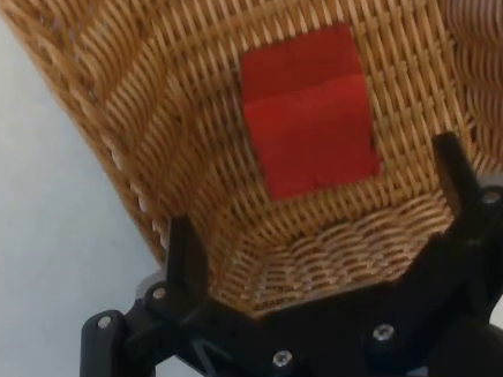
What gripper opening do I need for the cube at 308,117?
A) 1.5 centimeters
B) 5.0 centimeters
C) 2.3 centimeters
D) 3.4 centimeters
B
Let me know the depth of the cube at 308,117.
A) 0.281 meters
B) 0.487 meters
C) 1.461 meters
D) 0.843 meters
A
